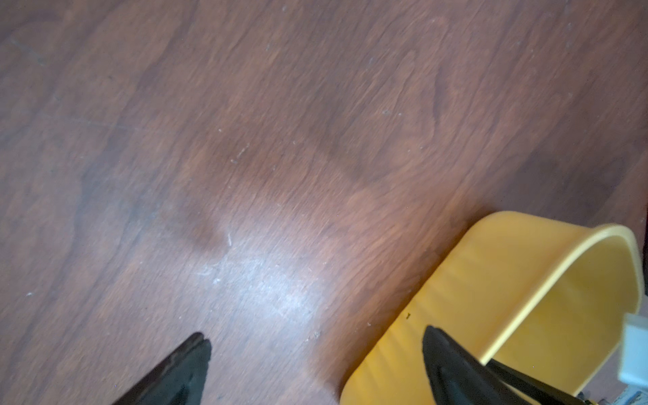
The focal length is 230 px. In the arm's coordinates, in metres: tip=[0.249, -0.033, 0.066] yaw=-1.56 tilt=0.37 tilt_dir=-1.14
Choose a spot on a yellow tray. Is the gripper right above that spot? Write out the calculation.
Yellow tray: pixel (532, 291)
Going straight down, the gripper lands at: (293, 264)
Offset right in the image ≈ 0.130 m
Offset up in the image ≈ -0.009 m
Image right, in the arm's axes = (cos(yaw), sin(yaw)) = (cos(-1.56), sin(-1.56)) = (0.011, -1.000)
Image up, in the arm's axes = (-sin(yaw), cos(yaw)) = (1.000, 0.011)
Move = offset right × image right + offset up × image up = 0.130 × (0.011, -1.000) + (-0.009) × (1.000, 0.011) = (-0.008, -0.130) m
New position = tip + move = (0.249, -0.033) + (-0.008, -0.130) = (0.241, -0.163) m
Length of the move = √((-0.008)² + (-0.130)²) = 0.130 m
Lined up (within 0.02 m)? 0.130 ≥ 0.02, so no
